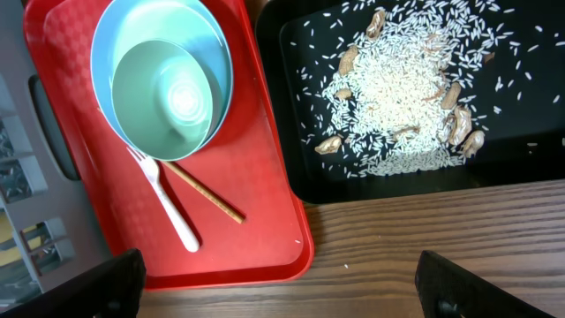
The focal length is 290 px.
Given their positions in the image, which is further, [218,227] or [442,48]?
[218,227]

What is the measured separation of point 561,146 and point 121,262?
1.060ft

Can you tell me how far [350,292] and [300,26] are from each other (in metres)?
0.295

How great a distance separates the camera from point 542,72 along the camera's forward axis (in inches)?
9.00

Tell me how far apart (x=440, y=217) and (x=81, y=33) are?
18.36 inches

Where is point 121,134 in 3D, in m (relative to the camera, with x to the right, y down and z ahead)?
(-0.192, -0.029, 0.345)

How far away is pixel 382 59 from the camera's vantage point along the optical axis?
25.9 centimetres

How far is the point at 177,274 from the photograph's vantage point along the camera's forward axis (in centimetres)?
40.2

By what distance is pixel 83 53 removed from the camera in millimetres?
362

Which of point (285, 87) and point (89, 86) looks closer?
point (285, 87)

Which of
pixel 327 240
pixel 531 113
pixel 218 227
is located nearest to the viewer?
pixel 531 113

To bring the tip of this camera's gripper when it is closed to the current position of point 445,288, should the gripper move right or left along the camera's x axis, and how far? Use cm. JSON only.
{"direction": "right", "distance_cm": 4.6}

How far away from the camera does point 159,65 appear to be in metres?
0.321

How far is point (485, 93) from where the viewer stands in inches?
9.56

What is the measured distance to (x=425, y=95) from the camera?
253mm

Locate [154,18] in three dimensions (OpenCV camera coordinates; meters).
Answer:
(-0.139, -0.156, 0.316)

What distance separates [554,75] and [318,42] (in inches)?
7.65

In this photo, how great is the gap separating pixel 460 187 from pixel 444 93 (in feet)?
0.273

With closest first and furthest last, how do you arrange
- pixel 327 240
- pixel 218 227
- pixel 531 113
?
pixel 531 113, pixel 327 240, pixel 218 227

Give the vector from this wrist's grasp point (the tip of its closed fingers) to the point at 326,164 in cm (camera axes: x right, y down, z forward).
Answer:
(4.9, -2.8, 20.6)

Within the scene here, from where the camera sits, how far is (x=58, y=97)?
15.02 inches

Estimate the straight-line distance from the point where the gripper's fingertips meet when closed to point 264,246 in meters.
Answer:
0.263

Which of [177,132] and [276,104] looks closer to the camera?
[276,104]

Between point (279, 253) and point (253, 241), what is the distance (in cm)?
3.4

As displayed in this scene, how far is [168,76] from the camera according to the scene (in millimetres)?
328

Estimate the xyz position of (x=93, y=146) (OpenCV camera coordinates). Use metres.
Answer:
(-0.258, -0.017, 0.394)

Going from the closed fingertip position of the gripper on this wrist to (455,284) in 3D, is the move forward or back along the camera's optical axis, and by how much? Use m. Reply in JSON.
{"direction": "back", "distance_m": 0.021}
